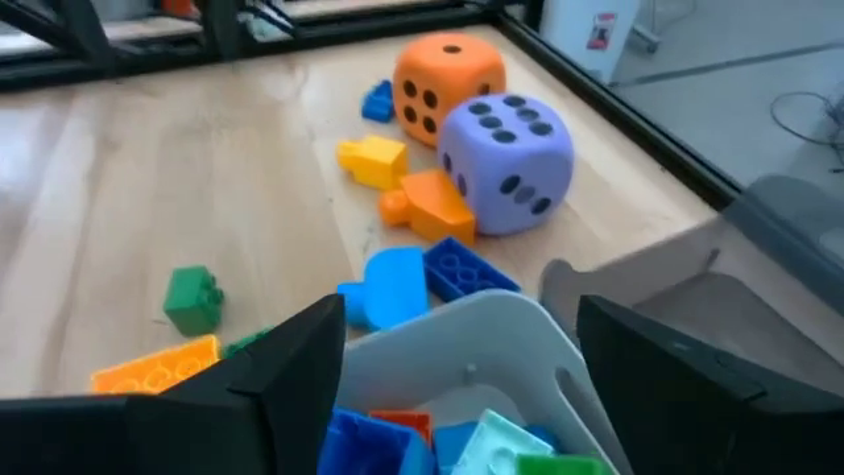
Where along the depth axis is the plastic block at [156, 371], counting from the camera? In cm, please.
23.0 cm from the camera.
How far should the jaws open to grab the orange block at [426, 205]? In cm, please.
Approximately 6.6 cm.
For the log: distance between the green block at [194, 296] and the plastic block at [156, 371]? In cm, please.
The distance is about 4.6 cm.
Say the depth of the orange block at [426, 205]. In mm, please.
That's 310 mm.
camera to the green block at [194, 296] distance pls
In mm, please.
Its depth is about 256 mm.
